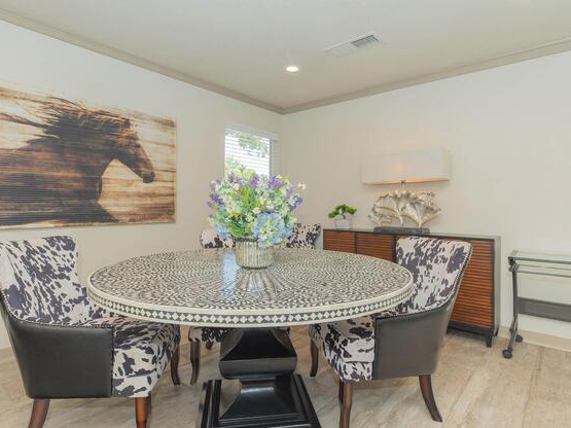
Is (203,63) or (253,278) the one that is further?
(203,63)

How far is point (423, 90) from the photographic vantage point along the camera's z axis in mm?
3680

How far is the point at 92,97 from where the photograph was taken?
9.90 ft

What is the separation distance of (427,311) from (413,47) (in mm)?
2402

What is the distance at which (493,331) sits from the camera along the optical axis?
2931 millimetres

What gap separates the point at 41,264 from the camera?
6.02 ft

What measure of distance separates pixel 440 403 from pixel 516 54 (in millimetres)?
2978

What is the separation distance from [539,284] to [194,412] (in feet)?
9.82

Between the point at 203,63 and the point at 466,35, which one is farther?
the point at 203,63

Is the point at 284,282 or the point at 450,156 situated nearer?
the point at 284,282

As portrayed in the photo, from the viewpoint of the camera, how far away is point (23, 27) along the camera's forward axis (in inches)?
104

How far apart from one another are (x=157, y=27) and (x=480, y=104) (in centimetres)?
295

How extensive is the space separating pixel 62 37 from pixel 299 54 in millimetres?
1953

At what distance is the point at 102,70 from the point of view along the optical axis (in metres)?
3.08

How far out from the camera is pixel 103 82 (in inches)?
122

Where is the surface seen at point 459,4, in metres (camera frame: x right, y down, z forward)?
(1.18, -1.43, 2.36)

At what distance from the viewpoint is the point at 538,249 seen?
301cm

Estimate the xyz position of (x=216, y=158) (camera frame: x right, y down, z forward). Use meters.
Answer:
(-0.81, -0.64, 4.09)

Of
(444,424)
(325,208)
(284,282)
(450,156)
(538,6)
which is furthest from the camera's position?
(325,208)

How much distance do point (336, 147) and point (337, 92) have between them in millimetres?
665

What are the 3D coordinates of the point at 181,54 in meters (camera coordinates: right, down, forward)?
(-0.95, -1.46, 3.19)

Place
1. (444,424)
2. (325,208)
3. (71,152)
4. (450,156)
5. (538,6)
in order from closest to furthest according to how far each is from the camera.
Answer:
(444,424) < (538,6) < (71,152) < (450,156) < (325,208)

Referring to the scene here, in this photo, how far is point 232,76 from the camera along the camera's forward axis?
12.2 feet
